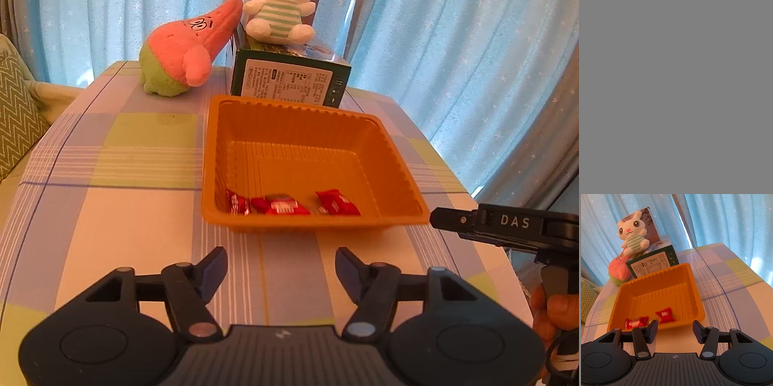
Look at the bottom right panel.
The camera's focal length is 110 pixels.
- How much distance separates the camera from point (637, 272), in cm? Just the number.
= 44.1
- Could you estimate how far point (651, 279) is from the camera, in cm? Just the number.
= 37.9
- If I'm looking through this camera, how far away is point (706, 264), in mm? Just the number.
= 454
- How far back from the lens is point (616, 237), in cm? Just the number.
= 67.9
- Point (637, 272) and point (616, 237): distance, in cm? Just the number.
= 50.3
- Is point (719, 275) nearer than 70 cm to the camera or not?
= Yes.
